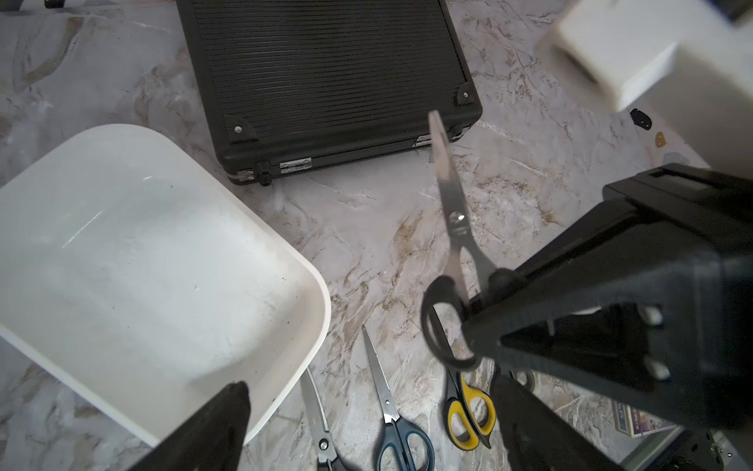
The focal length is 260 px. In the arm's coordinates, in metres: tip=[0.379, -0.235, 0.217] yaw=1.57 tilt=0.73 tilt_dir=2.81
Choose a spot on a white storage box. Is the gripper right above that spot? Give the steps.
White storage box: pixel (160, 298)
Spot straight below the gripper: (321, 332)
Offset right in the image ≈ -0.152 m
Offset up in the image ≈ 0.034 m
Image right, in the arm's axes = (cos(yaw), sin(yaw)) = (cos(1.57), sin(1.57)) = (0.001, 1.000)
Image up, in the arm's axes = (-sin(yaw), cos(yaw)) = (-1.000, 0.001)
Move = offset right * image right + offset up * image up = -0.152 * (0.001, 1.000) + 0.034 * (-1.000, 0.001) = (-0.034, -0.152) m
Target = tip + move = (0.379, -0.235) + (-0.034, -0.152) = (0.345, -0.387) m
Distance to move = sqrt((-0.034)^2 + (-0.152)^2) = 0.156 m
Lined up (within 0.02 m)? 0.156 >= 0.02, so no
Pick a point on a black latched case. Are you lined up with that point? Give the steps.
Black latched case: pixel (322, 79)
Spot straight below the gripper: (321, 332)
Offset right in the image ≈ -0.014 m
Offset up in the image ≈ 0.230 m
Image right, in the arm's axes = (cos(yaw), sin(yaw)) = (cos(1.57), sin(1.57)) = (0.001, 1.000)
Image up, in the arm's axes = (-sin(yaw), cos(yaw)) = (-1.000, 0.001)
Move = offset right * image right + offset up * image up = -0.014 * (0.001, 1.000) + 0.230 * (-1.000, 0.001) = (-0.230, -0.014) m
Target = tip + move = (0.379, -0.235) + (-0.230, -0.014) = (0.149, -0.249) m
Distance to move = sqrt((-0.230)^2 + (-0.014)^2) = 0.230 m
Lined up (within 0.02 m)? 0.230 >= 0.02, so no
